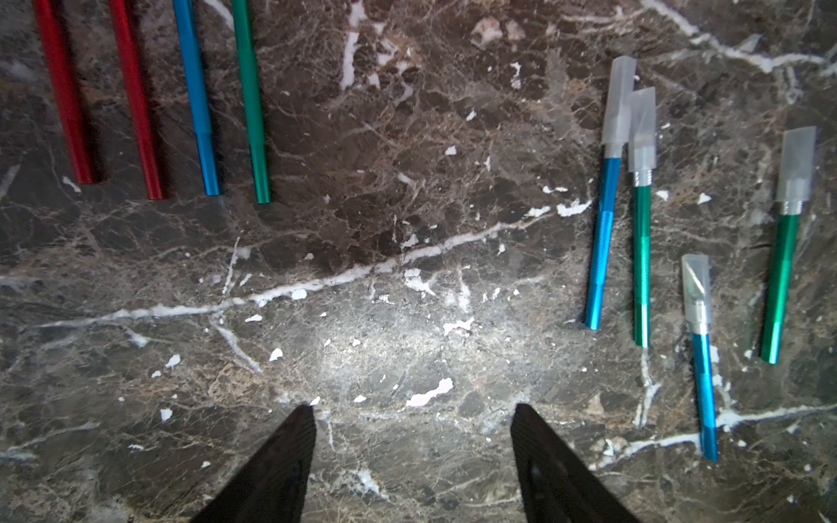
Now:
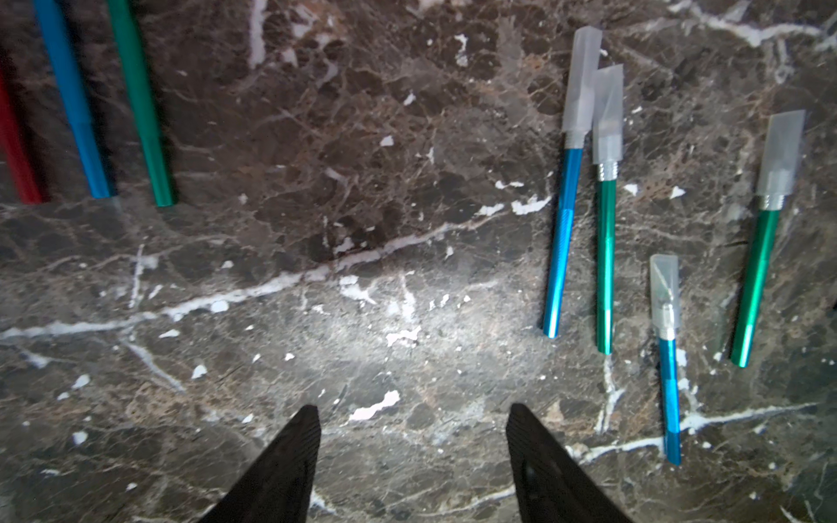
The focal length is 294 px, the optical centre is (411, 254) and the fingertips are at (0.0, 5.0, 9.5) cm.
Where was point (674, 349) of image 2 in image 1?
[707, 344]
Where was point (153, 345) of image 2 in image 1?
[238, 328]
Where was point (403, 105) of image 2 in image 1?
[465, 120]
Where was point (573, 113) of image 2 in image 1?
[613, 127]
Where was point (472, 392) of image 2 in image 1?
[519, 381]
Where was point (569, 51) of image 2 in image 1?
[607, 76]
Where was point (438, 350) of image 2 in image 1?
[489, 340]
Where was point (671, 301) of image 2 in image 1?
[703, 297]
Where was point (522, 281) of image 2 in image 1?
[566, 277]
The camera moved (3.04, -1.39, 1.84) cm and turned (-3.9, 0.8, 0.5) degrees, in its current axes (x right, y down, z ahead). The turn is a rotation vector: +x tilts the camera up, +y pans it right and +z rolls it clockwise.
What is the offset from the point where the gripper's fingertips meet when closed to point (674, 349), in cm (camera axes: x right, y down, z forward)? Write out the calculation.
Same point in image 1: (707, 344)
Lens distortion: small
Corrected for the turn = (707, 344) rotated by (3.9, -0.8, -0.5) degrees = (694, 319)
Disparity in y = 319 − 349 = -30 px
Pixels from centre = 319 − 254 = 65 px
Depth = (focal length × move down − pixels from centre × move ahead) / disparity = (294 × (-1.39) − 65 × 1.84) / (-30) = (-408.66 − 119.6) / (-30) = -528.26 / (-30) = 17.6 cm
Right of the camera ≈ 15.8 cm
Down from the camera ≈ 5.4 cm
Offset = (right, down, depth) − fingertips = (15.8, 5.4, 17.6) − (0.0, 5.0, 9.5) = (15.8, 0.4, 8.1) cm
Between the fingers? no
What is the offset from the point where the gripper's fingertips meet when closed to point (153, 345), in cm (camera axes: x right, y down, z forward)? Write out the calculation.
Same point in image 1: (238, 328)
Lens distortion: small
Corrected for the turn = (238, 328) rotated by (3.9, -0.8, -0.5) degrees = (236, 309)
Disparity in x = 236 − 153 = 83 px
Pixels from centre = 236 − 411 = -175 px
Depth = (focal length × move right − pixels from centre × move ahead) / disparity = (294 × 3.04 − (-175) × 1.84) / 83 = (893.76 − (-322)) / 83 = 1215.76 / 83 = 14.6 cm
Right of the camera ≈ -12.8 cm
Down from the camera ≈ 4.3 cm
Offset = (right, down, depth) − fingertips = (-12.8, 4.3, 14.6) − (0.0, 5.0, 9.5) = (-12.8, -0.7, 5.1) cm
Between the fingers? no
